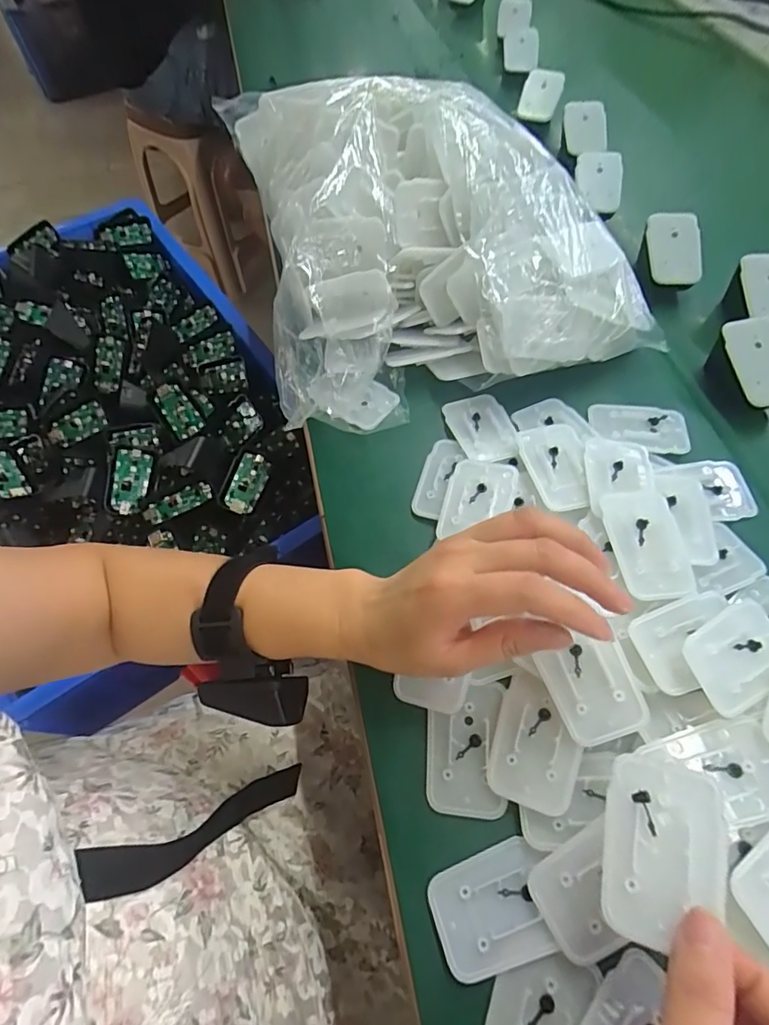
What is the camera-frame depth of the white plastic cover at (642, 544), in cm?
31.2
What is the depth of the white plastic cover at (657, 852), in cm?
21.8
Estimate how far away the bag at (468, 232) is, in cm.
41.7
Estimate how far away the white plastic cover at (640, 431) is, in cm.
38.0
